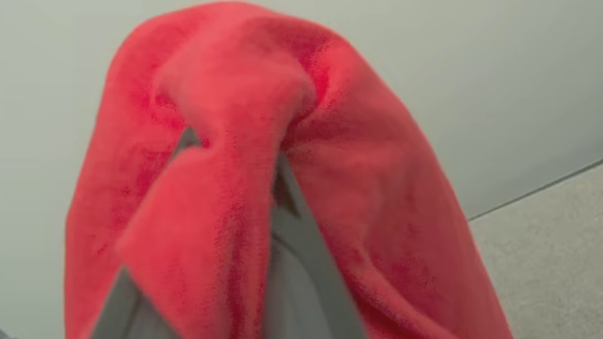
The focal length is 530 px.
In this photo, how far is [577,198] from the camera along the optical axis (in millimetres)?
419

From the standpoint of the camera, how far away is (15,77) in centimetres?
56.4

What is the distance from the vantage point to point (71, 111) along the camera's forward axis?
23.60 inches

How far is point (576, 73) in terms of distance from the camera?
677 millimetres

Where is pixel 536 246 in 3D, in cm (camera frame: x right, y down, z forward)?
(15.8, 5.1, 39.9)

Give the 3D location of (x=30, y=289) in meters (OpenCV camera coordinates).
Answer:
(-0.398, 0.181, 0.747)

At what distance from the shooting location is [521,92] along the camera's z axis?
0.680 m

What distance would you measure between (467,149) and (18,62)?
56.3cm

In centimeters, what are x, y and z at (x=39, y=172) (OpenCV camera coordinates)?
(-33.5, 0.6, 63.8)

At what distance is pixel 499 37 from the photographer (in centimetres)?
63.4

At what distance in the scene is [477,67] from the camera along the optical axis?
0.652 meters

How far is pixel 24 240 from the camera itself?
693mm

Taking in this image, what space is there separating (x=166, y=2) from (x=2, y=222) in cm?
38.7

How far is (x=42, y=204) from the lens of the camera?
0.665m
